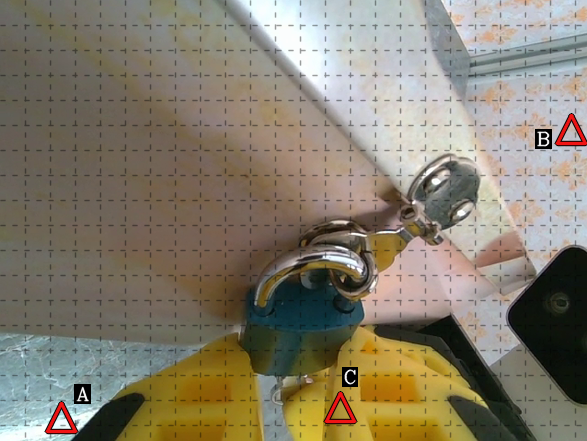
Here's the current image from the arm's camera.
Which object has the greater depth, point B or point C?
Point B is the farther one.

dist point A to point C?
Best guess: 18.3 cm.

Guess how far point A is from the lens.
Estimated at 17.7 cm.

